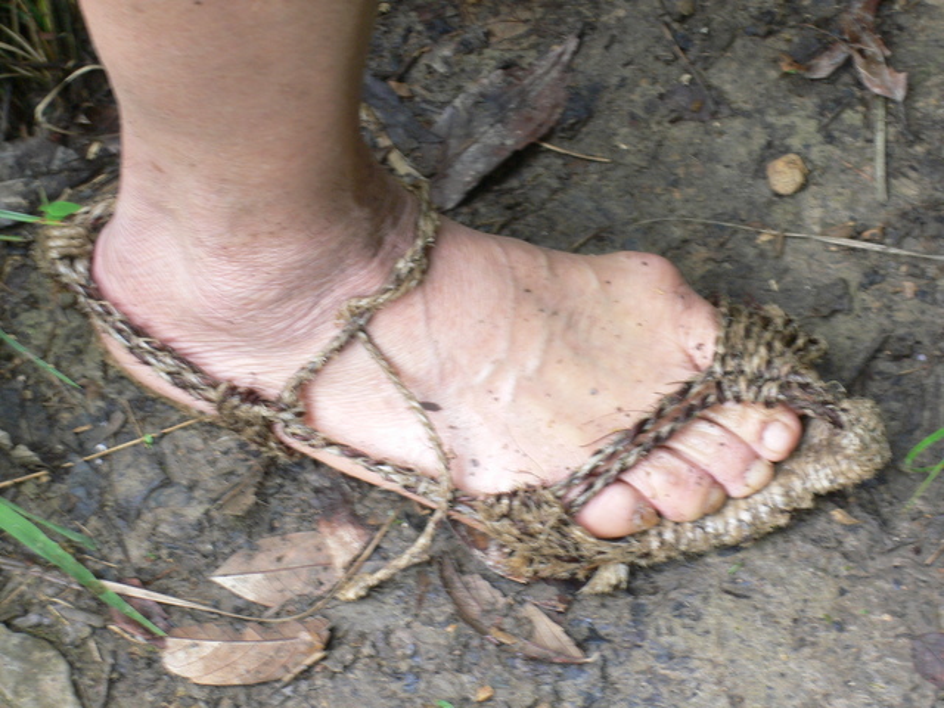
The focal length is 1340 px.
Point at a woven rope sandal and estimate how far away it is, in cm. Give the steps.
Position in the image: (536, 511)
Endpoints: (46, 269), (872, 475)
Size in the image = sqrt((872 - 46)^2 + (475 - 269)^2) = 851 px
Actual size ≈ 25.5 cm
Distance = focal length * actual size / size in the image = 1340 * 25.5 / 851 = 40.2 cm
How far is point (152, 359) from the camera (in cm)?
40.6
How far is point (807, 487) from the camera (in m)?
0.398
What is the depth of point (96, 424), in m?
0.423
